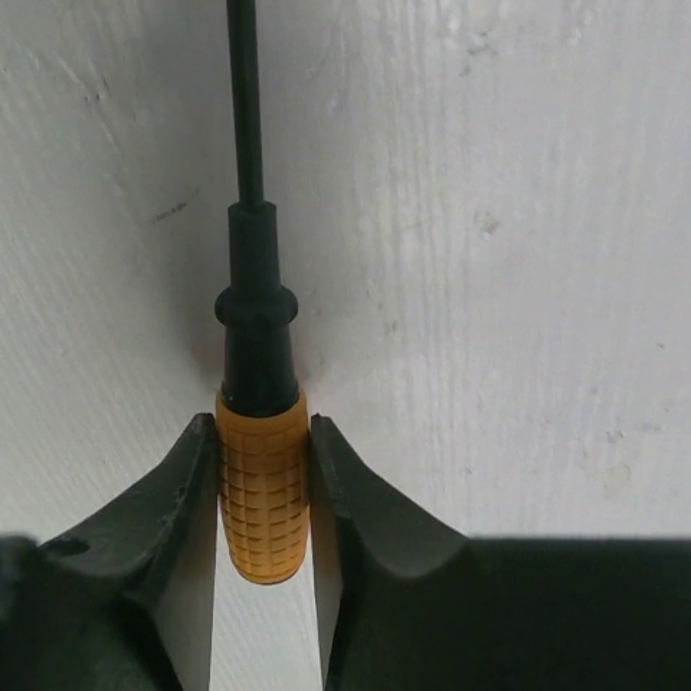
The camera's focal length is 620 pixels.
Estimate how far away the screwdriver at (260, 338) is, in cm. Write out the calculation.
Physical span ≈ 11.3 cm
Edges: (257, 56), (264, 583)
Span in the image = √((264 - 257)² + (583 - 56)²) = 527 px
Depth = focal length · physical span / span in the image = 620 · 11.3 / 527 = 13.3 cm
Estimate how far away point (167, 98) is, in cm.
11.4
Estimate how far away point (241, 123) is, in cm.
11.0
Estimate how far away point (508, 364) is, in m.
0.153
